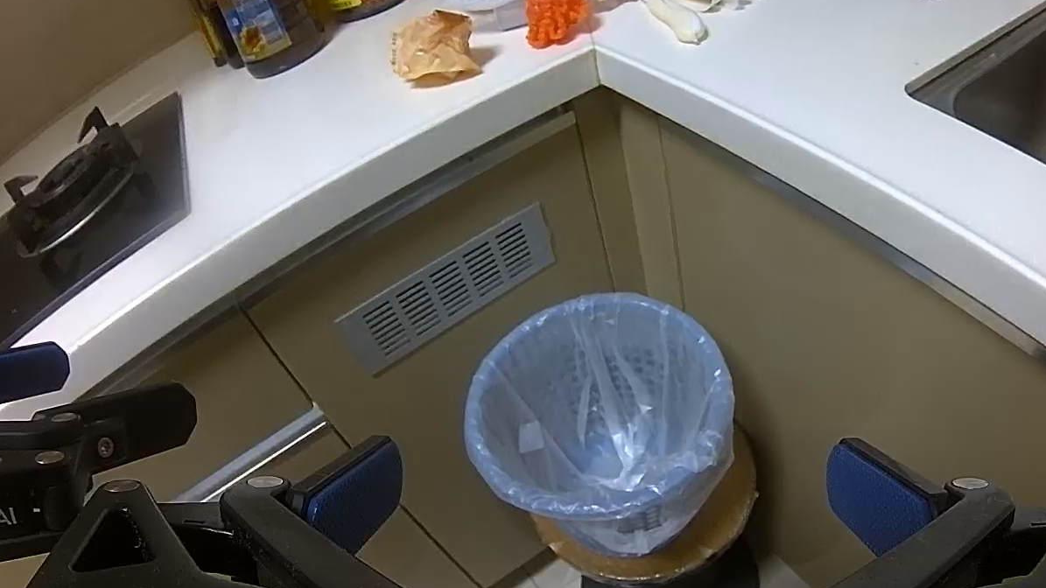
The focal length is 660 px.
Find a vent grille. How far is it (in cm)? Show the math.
Position in the image: (409, 314)
Endpoints: (350, 350), (548, 231)
Apparent size = √((548 − 350)² + (350 − 231)²) = 231 px
True size ≈ 22.9 cm
Depth = focal length × true size / apparent size = 660 × 22.9 / 231 = 65.4 cm
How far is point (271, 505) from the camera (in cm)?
8.0
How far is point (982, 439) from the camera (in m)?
0.400
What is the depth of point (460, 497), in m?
0.791
